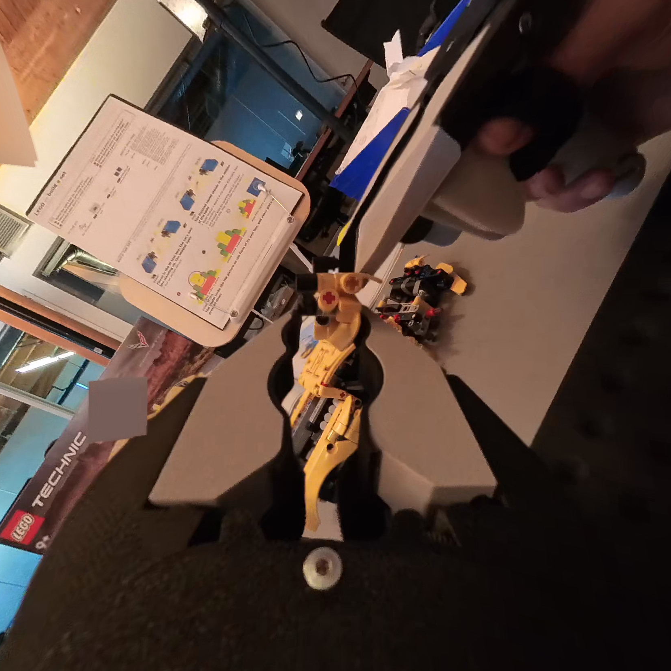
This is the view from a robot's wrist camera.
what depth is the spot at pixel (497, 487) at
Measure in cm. About 6.5 cm.
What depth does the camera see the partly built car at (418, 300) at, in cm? About 29.4 cm.
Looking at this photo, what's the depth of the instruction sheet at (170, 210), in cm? About 59.1 cm.
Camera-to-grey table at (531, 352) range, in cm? About 20.1 cm.
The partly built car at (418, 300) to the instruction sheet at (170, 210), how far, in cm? About 51.5 cm.
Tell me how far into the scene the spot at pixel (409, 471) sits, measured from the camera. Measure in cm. About 6.7 cm.
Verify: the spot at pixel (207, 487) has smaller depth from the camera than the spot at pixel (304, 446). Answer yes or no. Yes.
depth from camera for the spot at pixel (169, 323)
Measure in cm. About 57.2 cm.
